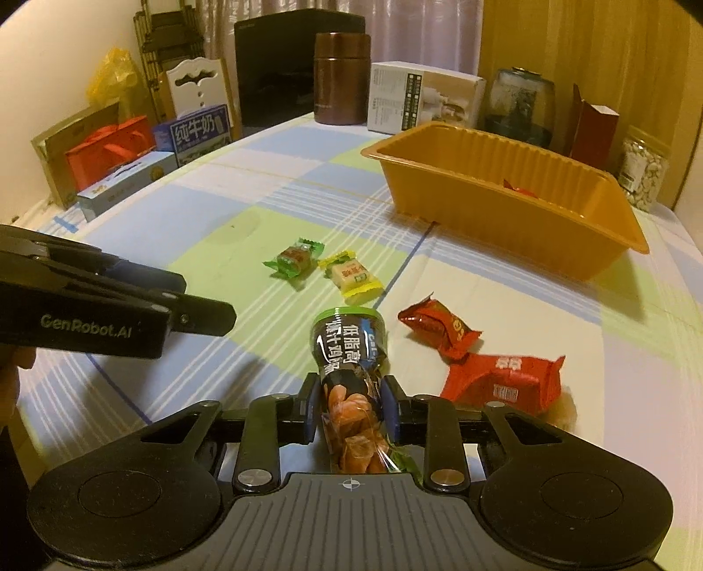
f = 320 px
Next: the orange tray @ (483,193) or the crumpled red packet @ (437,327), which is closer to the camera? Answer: The crumpled red packet
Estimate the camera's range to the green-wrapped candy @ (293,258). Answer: 242mm
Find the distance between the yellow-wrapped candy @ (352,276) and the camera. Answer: 230mm
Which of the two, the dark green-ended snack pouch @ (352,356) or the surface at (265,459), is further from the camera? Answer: The dark green-ended snack pouch @ (352,356)
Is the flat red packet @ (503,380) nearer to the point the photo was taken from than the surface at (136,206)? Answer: Yes
